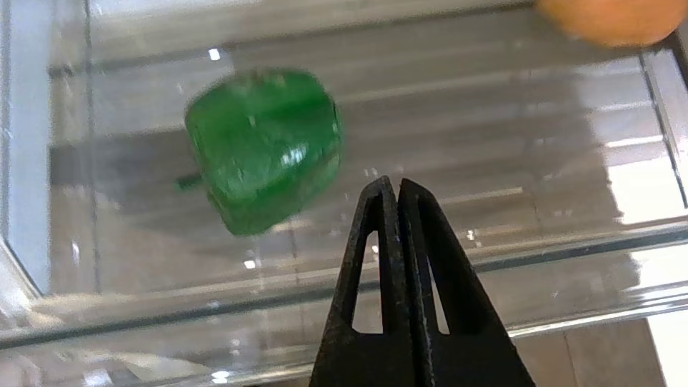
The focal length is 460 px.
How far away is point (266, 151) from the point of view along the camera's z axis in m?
0.235

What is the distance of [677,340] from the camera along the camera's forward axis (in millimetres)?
1002

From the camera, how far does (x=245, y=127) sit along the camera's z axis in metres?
0.236

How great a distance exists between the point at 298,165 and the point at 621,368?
1.071 meters

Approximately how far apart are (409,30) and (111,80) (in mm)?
236

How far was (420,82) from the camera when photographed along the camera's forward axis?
368mm

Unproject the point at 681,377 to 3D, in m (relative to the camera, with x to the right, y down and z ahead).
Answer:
(0.749, 0.408, 0.981)

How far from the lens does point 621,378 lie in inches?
38.94

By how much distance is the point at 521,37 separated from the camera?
371 mm

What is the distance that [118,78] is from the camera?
1.200ft

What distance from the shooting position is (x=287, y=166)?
239 millimetres

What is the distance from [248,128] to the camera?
9.28 inches

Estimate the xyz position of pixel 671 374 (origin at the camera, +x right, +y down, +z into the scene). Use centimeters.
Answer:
(72.7, 40.2, 98.4)

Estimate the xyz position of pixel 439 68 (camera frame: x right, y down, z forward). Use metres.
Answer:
(0.076, -0.100, 0.369)

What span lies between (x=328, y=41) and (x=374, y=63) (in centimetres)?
4.1

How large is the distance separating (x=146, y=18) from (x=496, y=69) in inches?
10.51
